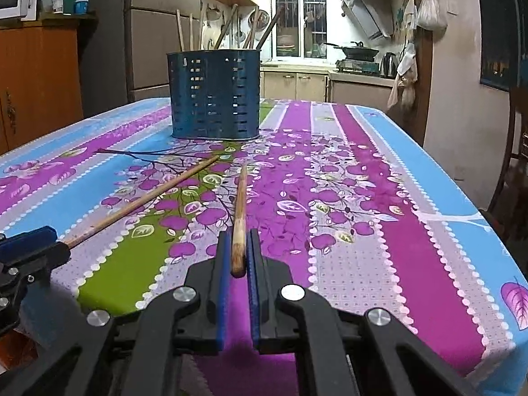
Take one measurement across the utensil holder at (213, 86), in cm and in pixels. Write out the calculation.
True size ≈ 14.0 cm
Edges: (170, 94), (259, 94)
Apparent size = 259 - 170 = 89 px
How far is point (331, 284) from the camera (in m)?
0.155
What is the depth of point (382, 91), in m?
1.560
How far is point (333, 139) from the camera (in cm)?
43.0
